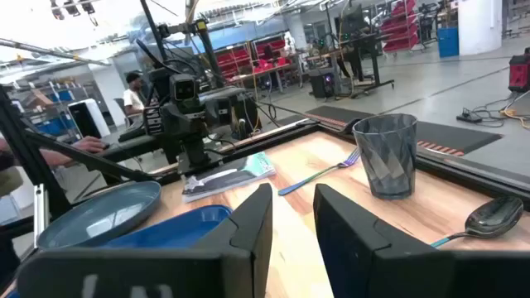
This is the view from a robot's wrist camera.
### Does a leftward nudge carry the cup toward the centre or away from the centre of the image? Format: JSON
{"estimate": "toward the centre"}

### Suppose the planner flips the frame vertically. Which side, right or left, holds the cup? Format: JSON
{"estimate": "right"}

